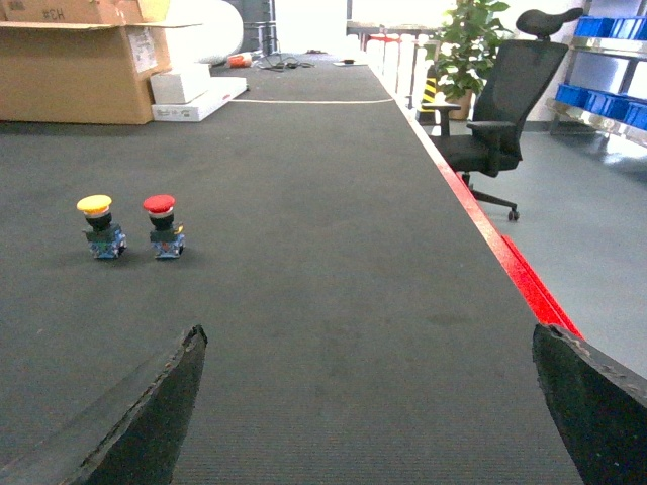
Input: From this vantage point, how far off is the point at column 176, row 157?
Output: 90.4 centimeters.
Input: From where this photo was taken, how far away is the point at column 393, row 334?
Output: Estimated at 41.7 centimeters.
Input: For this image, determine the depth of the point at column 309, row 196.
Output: The camera is 72.9 centimeters from the point at column 309, row 196.
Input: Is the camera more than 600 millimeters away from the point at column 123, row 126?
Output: Yes.
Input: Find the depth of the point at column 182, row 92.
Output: Roughly 113.4 centimeters from the viewpoint.
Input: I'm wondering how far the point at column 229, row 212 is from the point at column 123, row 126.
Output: Best guess: 66.4 centimeters.
